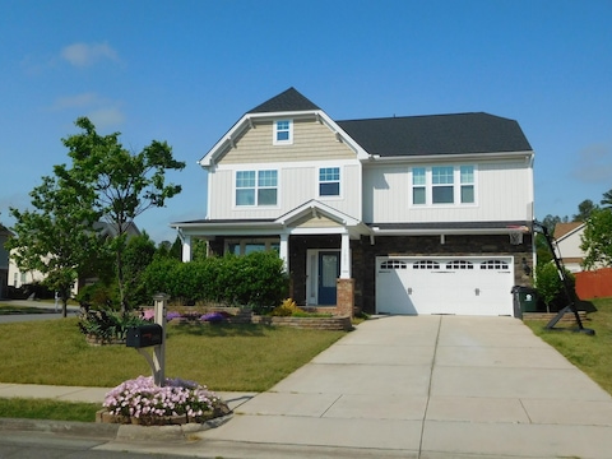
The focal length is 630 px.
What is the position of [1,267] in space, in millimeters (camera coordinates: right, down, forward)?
(-23625, 2919, 48385)

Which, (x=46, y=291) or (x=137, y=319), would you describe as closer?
(x=137, y=319)

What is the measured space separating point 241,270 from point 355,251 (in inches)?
207

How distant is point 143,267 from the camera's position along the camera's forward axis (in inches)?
921

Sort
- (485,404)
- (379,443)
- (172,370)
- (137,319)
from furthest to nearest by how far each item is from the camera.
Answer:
(137,319)
(172,370)
(485,404)
(379,443)

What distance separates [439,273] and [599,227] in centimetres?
3100

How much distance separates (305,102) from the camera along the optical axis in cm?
2335

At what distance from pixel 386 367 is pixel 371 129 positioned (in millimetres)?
15322

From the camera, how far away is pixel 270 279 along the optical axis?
19408mm

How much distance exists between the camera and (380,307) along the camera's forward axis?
75.1 feet

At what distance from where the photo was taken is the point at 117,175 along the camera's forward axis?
15.8m

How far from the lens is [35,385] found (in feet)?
35.3

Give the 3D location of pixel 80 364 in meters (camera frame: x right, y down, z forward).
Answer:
(-4.47, 2.67, 12.40)

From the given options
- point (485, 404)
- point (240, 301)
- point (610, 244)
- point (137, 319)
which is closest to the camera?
point (485, 404)

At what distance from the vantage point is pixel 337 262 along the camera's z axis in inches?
918

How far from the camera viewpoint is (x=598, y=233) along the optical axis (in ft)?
157

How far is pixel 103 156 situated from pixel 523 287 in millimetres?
13399

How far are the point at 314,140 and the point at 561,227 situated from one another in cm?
5337

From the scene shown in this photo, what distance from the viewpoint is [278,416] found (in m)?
8.63

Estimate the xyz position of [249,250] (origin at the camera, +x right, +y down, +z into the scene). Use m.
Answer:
(-2.15, 0.79, 23.71)

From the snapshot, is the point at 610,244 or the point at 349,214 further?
the point at 610,244

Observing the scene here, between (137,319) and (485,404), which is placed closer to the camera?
(485,404)

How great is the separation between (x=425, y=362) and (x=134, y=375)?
5.69 m
